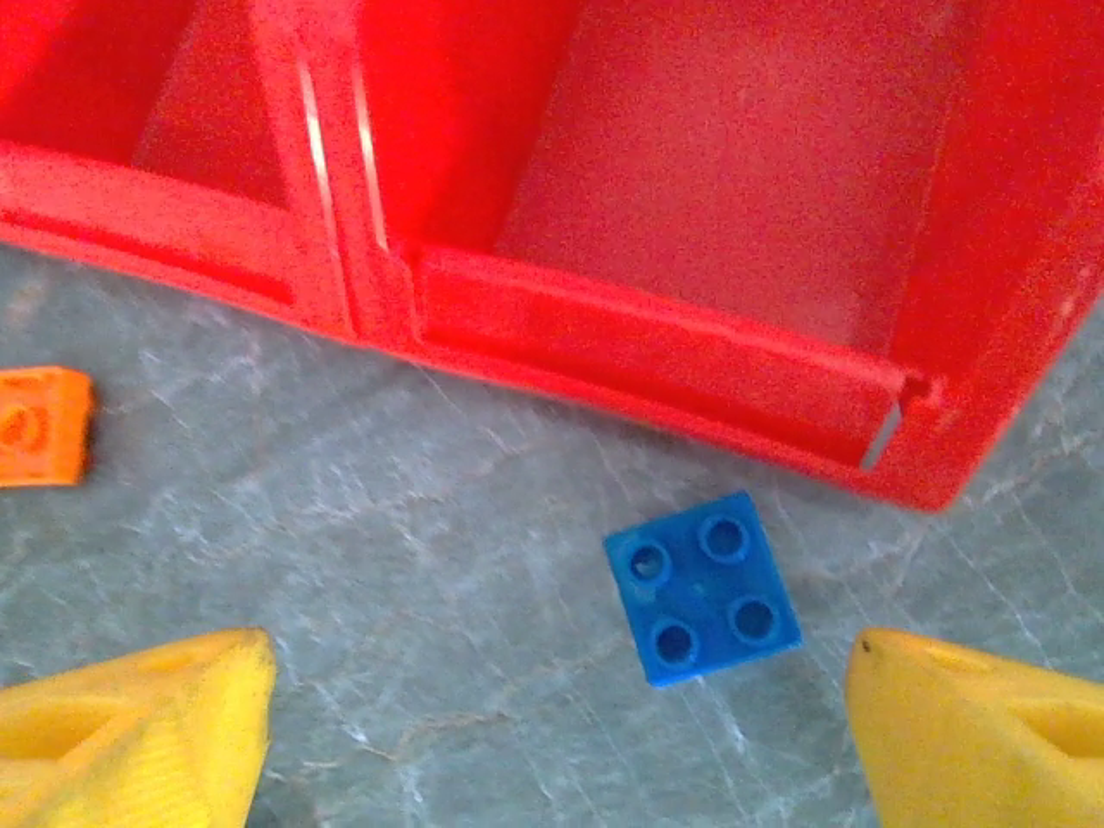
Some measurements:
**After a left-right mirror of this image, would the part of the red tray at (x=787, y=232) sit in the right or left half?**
Left.

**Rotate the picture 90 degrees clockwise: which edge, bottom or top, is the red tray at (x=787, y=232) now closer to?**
Bottom.

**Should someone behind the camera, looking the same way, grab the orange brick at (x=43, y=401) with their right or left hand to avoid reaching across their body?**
Left.

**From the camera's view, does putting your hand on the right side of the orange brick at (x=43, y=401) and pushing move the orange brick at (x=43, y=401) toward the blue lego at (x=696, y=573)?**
No.

